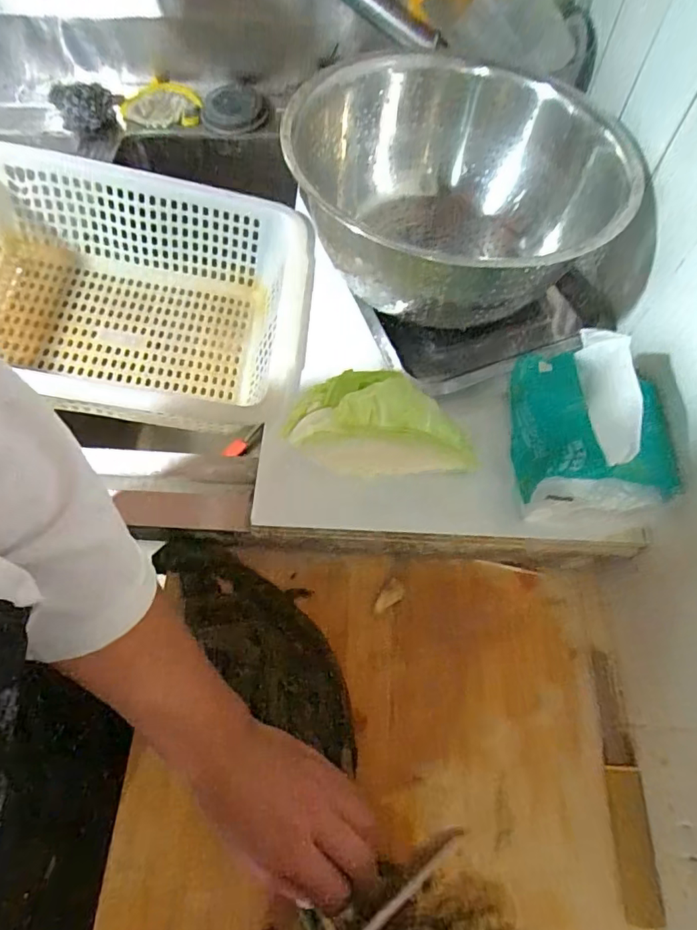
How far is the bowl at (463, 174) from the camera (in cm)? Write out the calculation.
Edges: (288, 167), (647, 167)
True span ≈ 30.6 cm
Apparent span = 647 - 288 = 359 px
Focal length ≈ 530 px
Depth = focal length · true span / apparent span = 530 · 30.6 / 359 = 45.2 cm
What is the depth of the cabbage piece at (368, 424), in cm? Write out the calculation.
Edges: (284, 437), (467, 437)
True span ≈ 13.2 cm
Apparent span = 467 - 284 = 183 px
Depth = focal length · true span / apparent span = 530 · 13.2 / 183 = 38.2 cm
